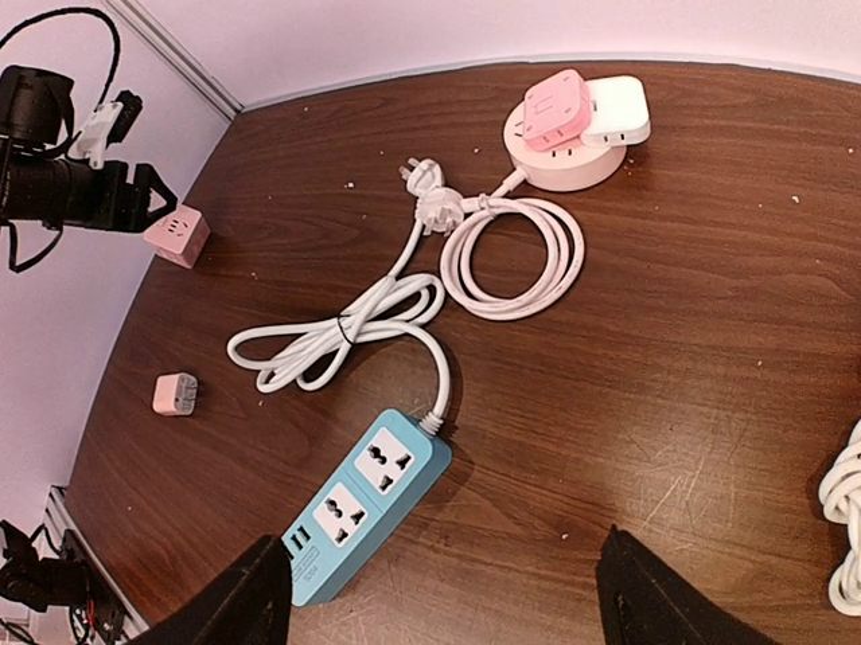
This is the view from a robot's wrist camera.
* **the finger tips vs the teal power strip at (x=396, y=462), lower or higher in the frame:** lower
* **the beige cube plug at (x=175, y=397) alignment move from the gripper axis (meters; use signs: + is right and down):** -0.269, 0.149
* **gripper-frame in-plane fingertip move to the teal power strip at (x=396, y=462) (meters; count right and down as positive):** -0.028, 0.110
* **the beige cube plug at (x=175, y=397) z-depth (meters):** 0.409
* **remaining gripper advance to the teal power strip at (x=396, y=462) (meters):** 0.159
